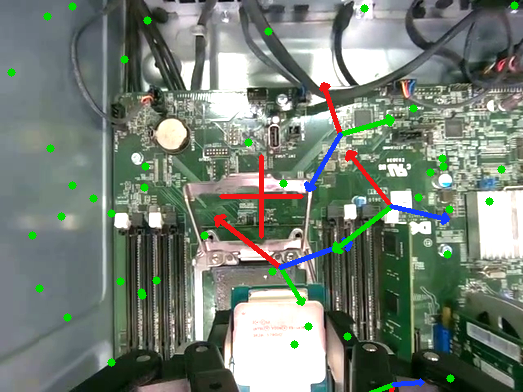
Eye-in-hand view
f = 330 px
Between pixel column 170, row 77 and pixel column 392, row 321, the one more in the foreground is pixel column 392, row 321.
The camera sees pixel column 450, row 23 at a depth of 22.5 cm.
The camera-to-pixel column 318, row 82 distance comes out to 22.3 cm.
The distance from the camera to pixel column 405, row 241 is 17.3 cm.
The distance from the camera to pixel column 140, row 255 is 20.5 cm.
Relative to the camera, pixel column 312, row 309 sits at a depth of 15.4 cm.
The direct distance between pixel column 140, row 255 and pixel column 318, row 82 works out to 16.6 cm.
